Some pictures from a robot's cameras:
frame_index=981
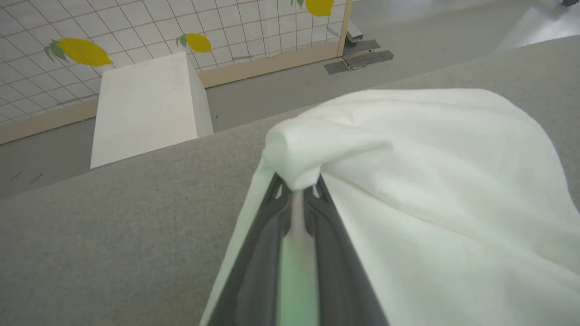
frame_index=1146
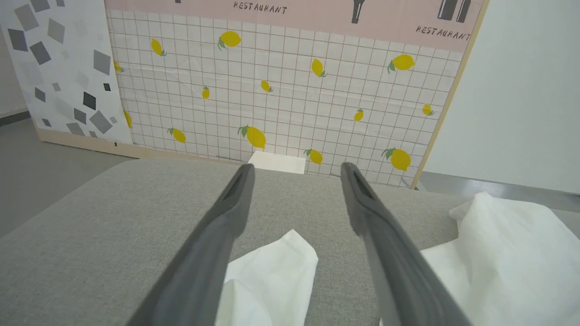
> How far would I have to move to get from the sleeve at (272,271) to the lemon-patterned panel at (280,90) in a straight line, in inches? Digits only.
27.5
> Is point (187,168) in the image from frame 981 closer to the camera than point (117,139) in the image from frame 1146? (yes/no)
yes
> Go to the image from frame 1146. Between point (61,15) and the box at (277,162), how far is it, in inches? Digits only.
38.4
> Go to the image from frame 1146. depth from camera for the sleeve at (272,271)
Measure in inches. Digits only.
8.5
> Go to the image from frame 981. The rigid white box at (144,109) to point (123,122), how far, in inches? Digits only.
2.1
